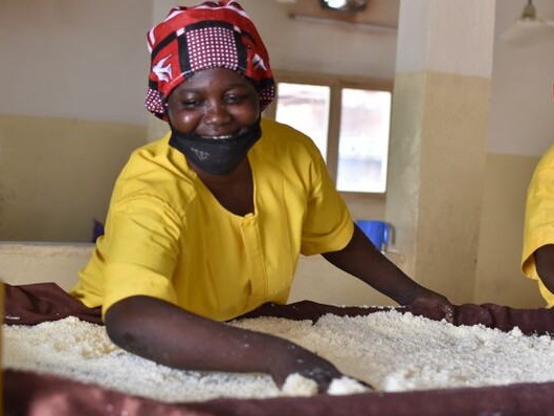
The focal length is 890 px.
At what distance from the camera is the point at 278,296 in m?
2.33

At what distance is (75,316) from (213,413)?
903 mm

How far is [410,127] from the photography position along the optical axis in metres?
4.31

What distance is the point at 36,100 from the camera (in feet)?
22.1

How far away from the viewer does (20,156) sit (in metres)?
6.70

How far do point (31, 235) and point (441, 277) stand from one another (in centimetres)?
363

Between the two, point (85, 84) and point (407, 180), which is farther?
point (85, 84)

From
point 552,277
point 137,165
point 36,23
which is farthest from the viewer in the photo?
point 36,23

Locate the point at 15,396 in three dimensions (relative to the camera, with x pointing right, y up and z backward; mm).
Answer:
(-384, -277, -1310)

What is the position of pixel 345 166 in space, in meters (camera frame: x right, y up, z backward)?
(0.62, 0.38, -8.02)

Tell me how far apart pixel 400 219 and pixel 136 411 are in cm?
323

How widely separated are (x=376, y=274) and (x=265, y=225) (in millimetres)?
515

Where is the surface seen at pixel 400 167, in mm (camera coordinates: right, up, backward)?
(611, 202, -4378)

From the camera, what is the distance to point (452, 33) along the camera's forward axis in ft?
14.0

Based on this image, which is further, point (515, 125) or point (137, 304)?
point (515, 125)

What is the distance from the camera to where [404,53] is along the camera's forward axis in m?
4.45

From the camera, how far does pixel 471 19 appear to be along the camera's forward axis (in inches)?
169

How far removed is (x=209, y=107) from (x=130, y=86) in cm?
525

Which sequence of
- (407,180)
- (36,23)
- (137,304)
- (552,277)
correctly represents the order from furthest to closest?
(36,23) → (407,180) → (552,277) → (137,304)

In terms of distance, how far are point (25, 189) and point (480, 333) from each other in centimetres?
511

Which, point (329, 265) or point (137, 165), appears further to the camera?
point (329, 265)

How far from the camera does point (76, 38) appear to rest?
6837mm

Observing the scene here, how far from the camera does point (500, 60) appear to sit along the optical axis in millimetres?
7725
